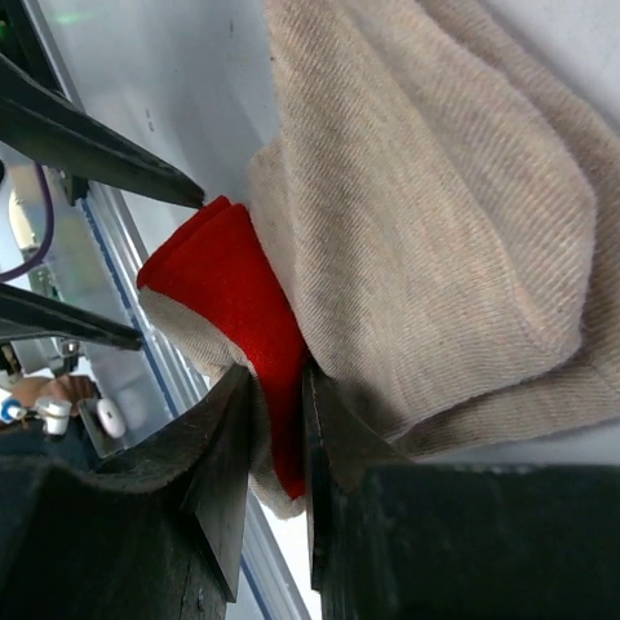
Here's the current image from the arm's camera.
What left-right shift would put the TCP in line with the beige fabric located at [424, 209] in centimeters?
Looks like 2.6 cm right.
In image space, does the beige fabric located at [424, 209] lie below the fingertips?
No.
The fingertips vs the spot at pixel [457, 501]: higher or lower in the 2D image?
The fingertips are higher in the 2D image.
